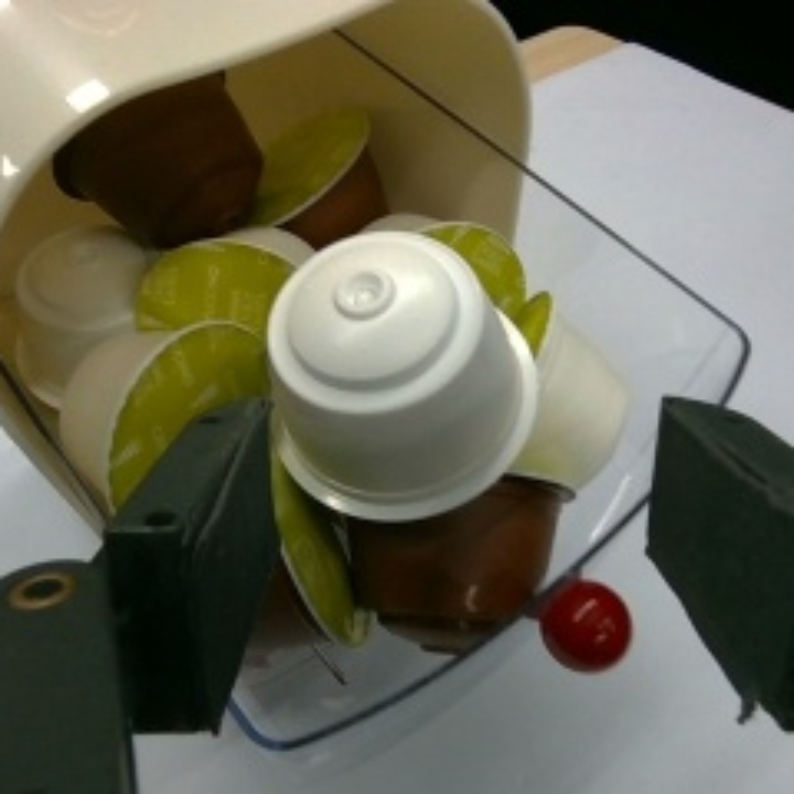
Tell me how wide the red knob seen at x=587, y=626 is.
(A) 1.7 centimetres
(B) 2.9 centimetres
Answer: A
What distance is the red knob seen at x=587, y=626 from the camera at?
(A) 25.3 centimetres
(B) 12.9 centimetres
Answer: B
